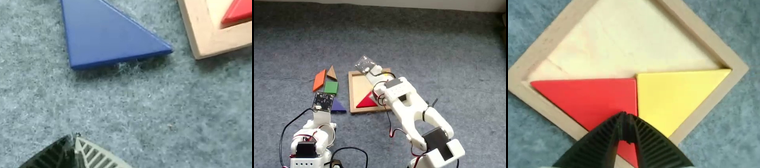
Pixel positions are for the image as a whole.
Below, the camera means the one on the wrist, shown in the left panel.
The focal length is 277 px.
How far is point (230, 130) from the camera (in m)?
0.128
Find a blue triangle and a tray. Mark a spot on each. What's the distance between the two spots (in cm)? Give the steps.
Blue triangle: at (98, 31), depth ≈ 12.6 cm
Tray: at (197, 15), depth ≈ 12.3 cm
Offset across the image ≈ 4.4 cm
Depth offset = 12.6 - 12.3 = 0.3 cm
Distance = sqrt(offset across the image^2 + depth offset^2) = sqrt(4.4^2 + 0.3^2) = 4.4 cm
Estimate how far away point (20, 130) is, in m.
0.138
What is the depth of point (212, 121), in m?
0.129
